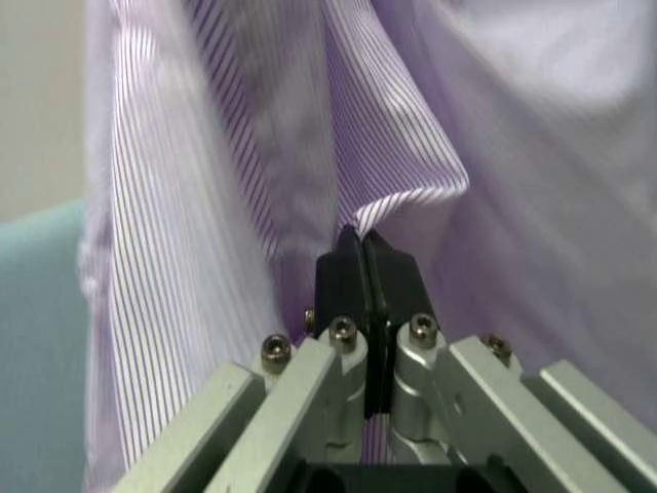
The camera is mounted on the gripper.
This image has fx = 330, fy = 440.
**Question:** how far between the surface at column 30, row 255 and the surface at column 27, row 305
Use cm. Answer in JSON.
**Answer:** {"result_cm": 4.5}

**Question:** Tell me how far into the scene the surface at column 70, row 98 sits, measured from the camera. Use cm. Answer in JSON.
**Answer:** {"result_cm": 48.4}

**Question:** Quick check: how far is the surface at column 70, row 98 from the surface at column 29, row 260? Use cm. Answer in JSON.
**Answer:** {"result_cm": 20.1}

**Question:** What depth does the camera see the surface at column 45, row 378 at? Use cm. Answer in JSON.
**Answer:** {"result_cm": 38.7}

